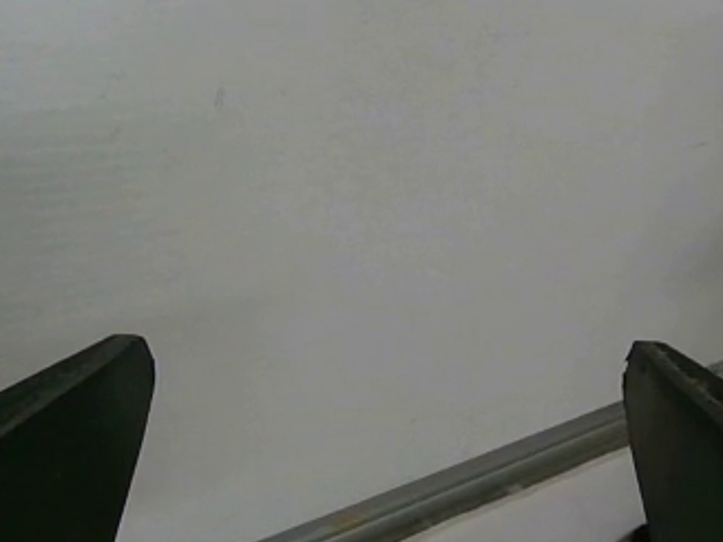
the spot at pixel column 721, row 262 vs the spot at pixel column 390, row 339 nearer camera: The spot at pixel column 390, row 339
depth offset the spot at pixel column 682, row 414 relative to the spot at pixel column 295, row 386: -10.6 inches
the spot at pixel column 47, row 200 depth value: 11.8 inches
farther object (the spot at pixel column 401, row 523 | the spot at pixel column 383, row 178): The spot at pixel column 401, row 523
